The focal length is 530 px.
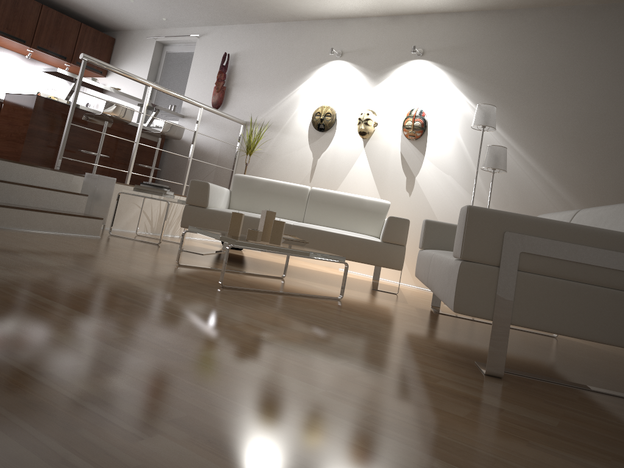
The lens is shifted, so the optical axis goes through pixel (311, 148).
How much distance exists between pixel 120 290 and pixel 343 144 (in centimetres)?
391

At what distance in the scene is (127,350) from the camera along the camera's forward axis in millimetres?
1359

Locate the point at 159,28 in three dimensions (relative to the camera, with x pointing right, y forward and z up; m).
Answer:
(-2.24, 7.85, 1.77)

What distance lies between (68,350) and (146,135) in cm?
562

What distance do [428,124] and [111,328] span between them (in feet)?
14.1

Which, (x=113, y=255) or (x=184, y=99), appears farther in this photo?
(x=184, y=99)

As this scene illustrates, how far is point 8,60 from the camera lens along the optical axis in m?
7.66

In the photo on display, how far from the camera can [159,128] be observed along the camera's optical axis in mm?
7419

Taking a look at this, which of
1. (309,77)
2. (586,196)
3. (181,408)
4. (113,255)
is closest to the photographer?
(181,408)

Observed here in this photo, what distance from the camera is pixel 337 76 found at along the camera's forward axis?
19.9ft

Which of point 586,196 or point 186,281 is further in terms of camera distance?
point 586,196

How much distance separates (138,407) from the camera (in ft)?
3.32

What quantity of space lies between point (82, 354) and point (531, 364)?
1808mm

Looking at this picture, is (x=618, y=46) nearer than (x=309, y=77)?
Yes

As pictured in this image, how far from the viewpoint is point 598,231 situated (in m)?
1.89

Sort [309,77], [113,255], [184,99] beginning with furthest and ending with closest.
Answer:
1. [309,77]
2. [184,99]
3. [113,255]

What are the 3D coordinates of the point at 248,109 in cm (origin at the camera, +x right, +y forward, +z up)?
(-79, 665, 48)

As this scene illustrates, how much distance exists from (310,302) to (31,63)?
692cm

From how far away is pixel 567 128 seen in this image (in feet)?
15.4

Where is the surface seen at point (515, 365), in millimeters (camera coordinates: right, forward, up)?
(815, 2135, -869)

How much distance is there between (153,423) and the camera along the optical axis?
951 mm

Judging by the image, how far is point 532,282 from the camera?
1885 millimetres

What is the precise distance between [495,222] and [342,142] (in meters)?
3.94
